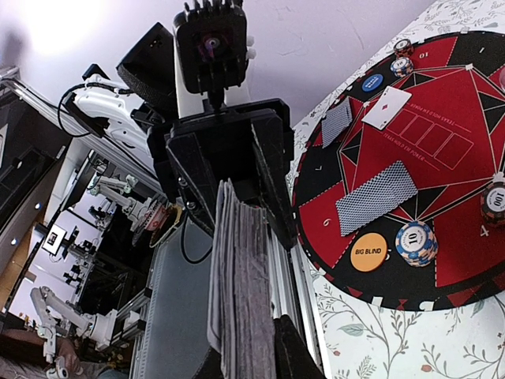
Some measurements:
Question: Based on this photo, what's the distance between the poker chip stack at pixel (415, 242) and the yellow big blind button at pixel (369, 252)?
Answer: ~7.1 centimetres

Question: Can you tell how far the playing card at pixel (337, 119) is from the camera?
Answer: ~48.4 centimetres

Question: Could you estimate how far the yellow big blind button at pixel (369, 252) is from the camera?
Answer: ~28.9 centimetres

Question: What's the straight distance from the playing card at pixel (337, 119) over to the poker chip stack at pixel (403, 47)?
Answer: ~20.0 centimetres

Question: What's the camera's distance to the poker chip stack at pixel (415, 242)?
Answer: ~22.6 centimetres

